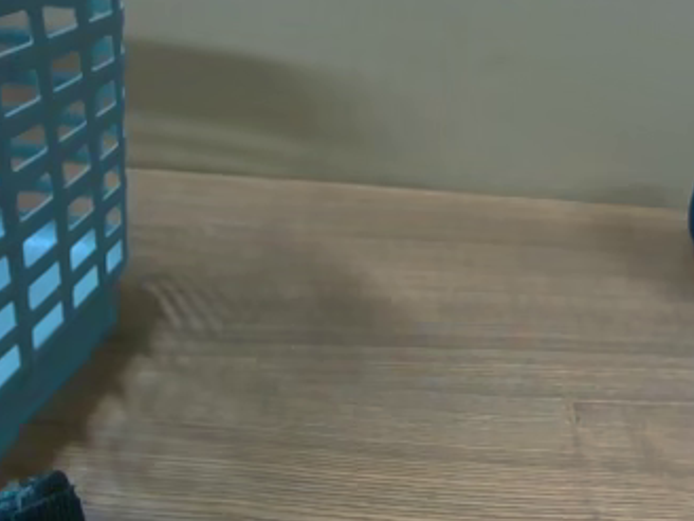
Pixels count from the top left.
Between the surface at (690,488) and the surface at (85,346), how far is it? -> 13.0 in
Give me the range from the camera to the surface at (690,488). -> 12.5 in
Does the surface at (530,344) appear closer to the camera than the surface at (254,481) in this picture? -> no
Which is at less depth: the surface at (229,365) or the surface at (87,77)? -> the surface at (87,77)
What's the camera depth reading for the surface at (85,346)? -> 15.8 in
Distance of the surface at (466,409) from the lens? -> 14.5 in
